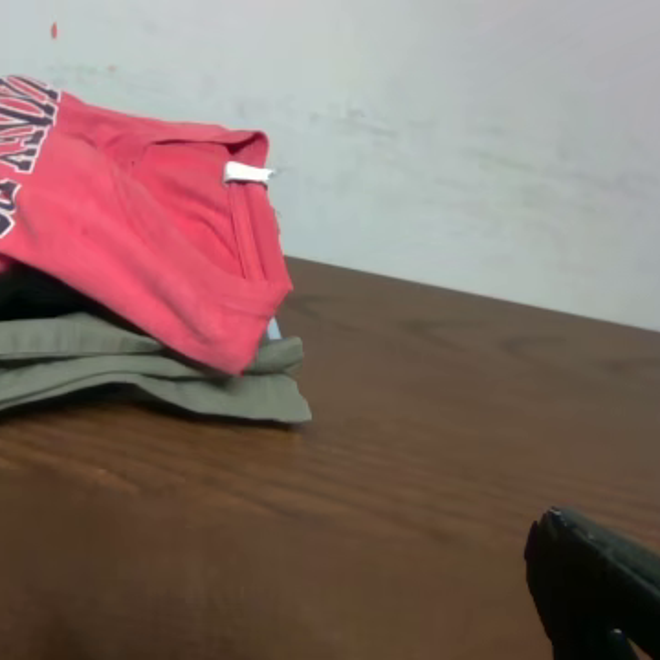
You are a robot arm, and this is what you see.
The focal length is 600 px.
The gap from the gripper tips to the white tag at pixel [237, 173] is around 0.296 metres.
